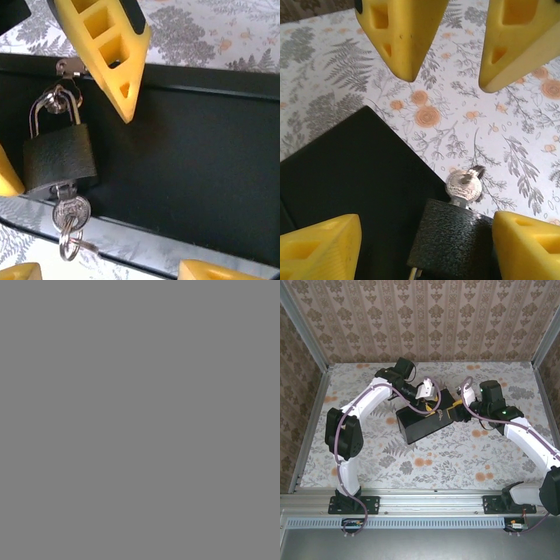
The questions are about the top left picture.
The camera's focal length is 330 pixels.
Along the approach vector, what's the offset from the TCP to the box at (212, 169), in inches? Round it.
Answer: 2 inches.
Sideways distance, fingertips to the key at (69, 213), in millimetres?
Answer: 16 millimetres left.
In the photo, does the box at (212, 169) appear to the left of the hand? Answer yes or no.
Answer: No.
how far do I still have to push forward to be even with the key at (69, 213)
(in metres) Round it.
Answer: 0.04 metres.
